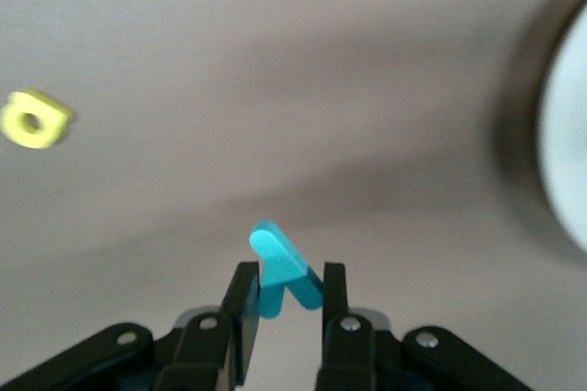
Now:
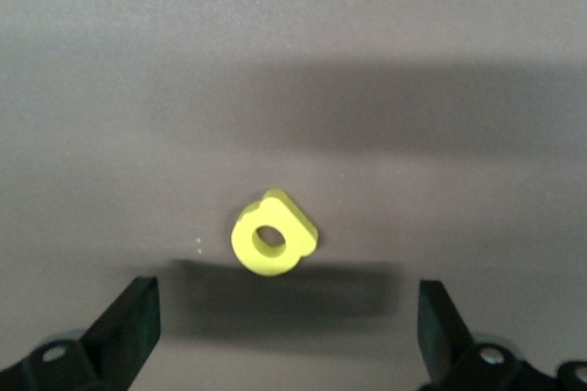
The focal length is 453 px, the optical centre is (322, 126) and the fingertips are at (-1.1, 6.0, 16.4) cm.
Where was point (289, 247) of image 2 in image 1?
[47, 126]
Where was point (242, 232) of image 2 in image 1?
[9, 119]
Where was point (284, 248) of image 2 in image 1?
[44, 127]
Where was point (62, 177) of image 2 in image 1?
out of view
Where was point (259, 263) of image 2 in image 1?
[28, 139]
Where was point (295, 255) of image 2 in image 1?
[53, 131]
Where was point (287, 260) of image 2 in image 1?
[48, 136]
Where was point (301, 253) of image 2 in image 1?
[60, 130]
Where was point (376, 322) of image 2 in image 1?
[122, 174]
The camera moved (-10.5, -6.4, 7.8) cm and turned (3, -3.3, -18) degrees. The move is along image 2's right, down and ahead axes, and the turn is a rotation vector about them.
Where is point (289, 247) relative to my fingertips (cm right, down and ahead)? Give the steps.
Match in image 1: (47, 126)
Lens distortion: small
Without the rotation = (47, 126) rotated by (-3, 3.3, 18) degrees = (91, 71)
Parallax in x = 91 − 289 = -198 px
Pixels from centre = 91 − 322 = -231 px
Depth = (focal length × move right − pixels from centre × move ahead) / parallax = (453 × (-10.5) − (-231) × 7.8) / (-198) = (-4756.5 − (-1801.8)) / (-198) = -2954.7 / (-198) = 14.9 cm
Right of the camera = (x − centre x) × depth / focal length = (289 − 322) × 14.9 / 453 = -1.1 cm
Down from the camera = (y − centre y) × depth / focal length = (247 − 126) × 14.9 / 453 = 4.0 cm
Offset = (right, down, depth) − fingertips = (-1.1, 4.0, 14.9) − (-1.1, 6.0, 16.4) = (0.0, -2.0, -1.5) cm
Would closing now pinch that exact spot? no
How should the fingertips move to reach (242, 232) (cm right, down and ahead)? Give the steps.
Match in image 1: (9, 119)
Lens distortion: small
Without the rotation = (9, 119) rotated by (-3, 3.3, 18) degrees = (60, 54)
Parallax in x = 60 − 242 = -182 px
Pixels from centre = 60 − 322 = -262 px
Depth = (focal length × move right − pixels from centre × move ahead) / parallax = (453 × (-10.5) − (-262) × 7.8) / (-182) = (-4756.5 − (-2043.6)) / (-182) = -2712.9 / (-182) = 14.9 cm
Right of the camera = (x − centre x) × depth / focal length = (242 − 322) × 14.9 / 453 = -2.6 cm
Down from the camera = (y − centre y) × depth / focal length = (232 − 126) × 14.9 / 453 = 3.5 cm
Offset = (right, down, depth) − fingertips = (-2.6, 3.5, 14.9) − (-1.1, 6.0, 16.4) = (-1.5, -2.5, -1.5) cm
Would closing now pinch that exact spot? no
